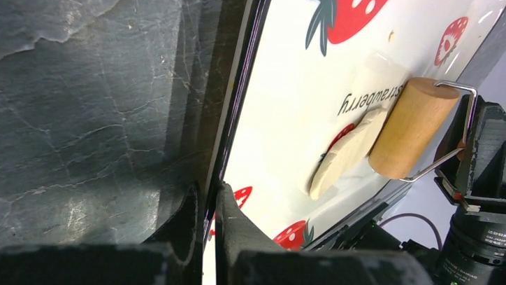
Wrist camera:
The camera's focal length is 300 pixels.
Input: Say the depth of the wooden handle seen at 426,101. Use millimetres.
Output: 247 mm, roughly.
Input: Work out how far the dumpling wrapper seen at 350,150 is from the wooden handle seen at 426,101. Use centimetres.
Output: I get 7.5 cm.
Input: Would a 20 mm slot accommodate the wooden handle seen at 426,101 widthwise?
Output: no
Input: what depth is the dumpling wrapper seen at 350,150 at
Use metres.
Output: About 0.247 m from the camera.
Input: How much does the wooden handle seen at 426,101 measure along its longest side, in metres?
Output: close to 0.089 m
